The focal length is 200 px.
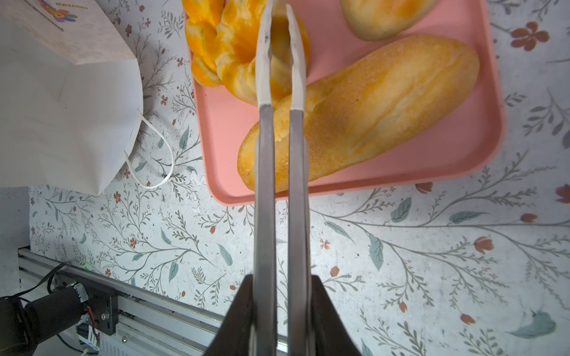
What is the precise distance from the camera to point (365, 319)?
0.607 ft

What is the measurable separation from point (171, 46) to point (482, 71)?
1.117ft

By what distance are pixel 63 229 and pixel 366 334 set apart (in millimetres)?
574

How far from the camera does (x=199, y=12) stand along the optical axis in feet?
0.71

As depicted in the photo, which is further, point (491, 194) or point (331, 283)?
point (331, 283)

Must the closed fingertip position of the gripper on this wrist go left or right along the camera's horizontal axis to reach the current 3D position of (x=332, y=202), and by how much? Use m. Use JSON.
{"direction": "right", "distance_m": 0.049}

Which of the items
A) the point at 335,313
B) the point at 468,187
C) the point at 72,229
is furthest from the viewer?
the point at 72,229

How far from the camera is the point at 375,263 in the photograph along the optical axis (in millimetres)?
181

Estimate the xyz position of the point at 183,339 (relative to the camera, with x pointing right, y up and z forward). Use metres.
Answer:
(-0.141, -0.220, 0.281)

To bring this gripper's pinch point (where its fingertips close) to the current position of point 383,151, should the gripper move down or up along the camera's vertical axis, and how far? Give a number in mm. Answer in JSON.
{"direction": "up", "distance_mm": 65}

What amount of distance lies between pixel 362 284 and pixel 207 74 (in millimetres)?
253

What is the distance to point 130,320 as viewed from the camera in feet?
1.06

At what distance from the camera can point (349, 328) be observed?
19.1cm

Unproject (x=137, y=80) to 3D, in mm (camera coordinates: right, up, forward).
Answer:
(-202, 120, 275)

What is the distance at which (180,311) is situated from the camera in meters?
0.28

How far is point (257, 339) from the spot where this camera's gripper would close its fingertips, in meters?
0.03

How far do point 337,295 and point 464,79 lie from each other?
191 mm

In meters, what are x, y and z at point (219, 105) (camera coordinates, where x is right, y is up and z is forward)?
(-0.078, 0.078, 0.242)

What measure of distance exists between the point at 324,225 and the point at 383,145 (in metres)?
0.09

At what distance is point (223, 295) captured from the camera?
0.817ft

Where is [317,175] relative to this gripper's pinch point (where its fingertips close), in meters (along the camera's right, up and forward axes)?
(0.029, 0.049, 0.065)

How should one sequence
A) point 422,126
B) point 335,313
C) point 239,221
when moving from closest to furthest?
1. point 335,313
2. point 422,126
3. point 239,221

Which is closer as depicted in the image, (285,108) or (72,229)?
(285,108)

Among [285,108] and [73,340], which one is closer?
[285,108]

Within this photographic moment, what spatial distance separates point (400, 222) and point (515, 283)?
0.266 ft

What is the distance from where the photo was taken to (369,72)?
13.0cm

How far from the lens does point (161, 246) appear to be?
11.48 inches
